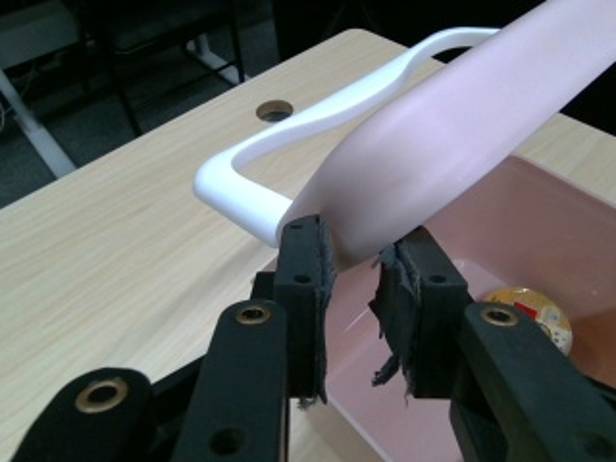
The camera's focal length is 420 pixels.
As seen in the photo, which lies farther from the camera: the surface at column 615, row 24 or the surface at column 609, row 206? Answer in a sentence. The surface at column 609, row 206 is further away.
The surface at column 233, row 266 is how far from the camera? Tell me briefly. Maybe 0.398 metres.
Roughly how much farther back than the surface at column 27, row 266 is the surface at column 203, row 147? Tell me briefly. Around 0.103 metres, I think.
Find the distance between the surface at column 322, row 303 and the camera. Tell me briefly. 0.080 metres or so.
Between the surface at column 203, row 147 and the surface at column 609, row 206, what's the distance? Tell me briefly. roughly 0.417 metres
